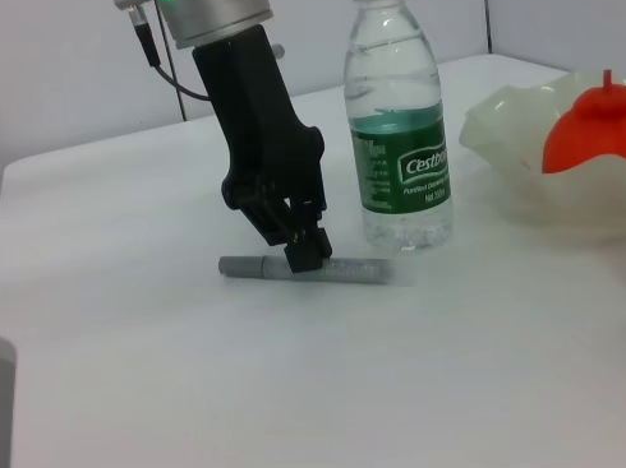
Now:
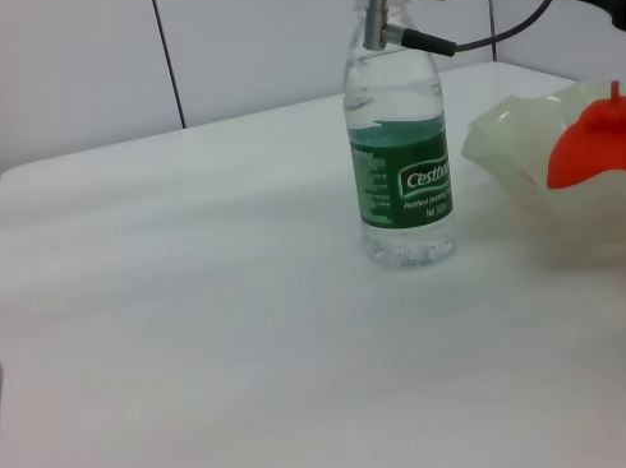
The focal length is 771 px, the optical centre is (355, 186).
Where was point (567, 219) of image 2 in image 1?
[562, 204]
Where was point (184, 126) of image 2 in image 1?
[185, 119]
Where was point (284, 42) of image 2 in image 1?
[282, 35]
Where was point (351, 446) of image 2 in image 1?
[356, 418]
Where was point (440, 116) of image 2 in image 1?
[438, 105]
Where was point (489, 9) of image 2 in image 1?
[485, 2]
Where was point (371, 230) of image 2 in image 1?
[371, 215]
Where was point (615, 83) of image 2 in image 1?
[607, 72]
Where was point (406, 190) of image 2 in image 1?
[406, 176]
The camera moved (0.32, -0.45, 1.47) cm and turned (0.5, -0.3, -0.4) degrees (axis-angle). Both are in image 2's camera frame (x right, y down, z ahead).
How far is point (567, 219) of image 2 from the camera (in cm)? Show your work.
In image 1: (562, 204)
Lens distortion: small
Without the rotation = (562, 204) rotated by (-0.5, 0.3, 0.4) degrees = (566, 212)
Parallax in y = 212 - 219 = -7 px, too small to triangulate
Estimated depth ≈ 46.3 cm
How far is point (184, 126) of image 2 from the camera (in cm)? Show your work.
In image 1: (185, 119)
Lens distortion: small
Without the rotation = (185, 119) rotated by (-0.5, 0.3, 0.4) degrees = (190, 125)
Parallax in x = 190 - 184 = 6 px, too small to triangulate
Estimated depth ≈ 89.3 cm
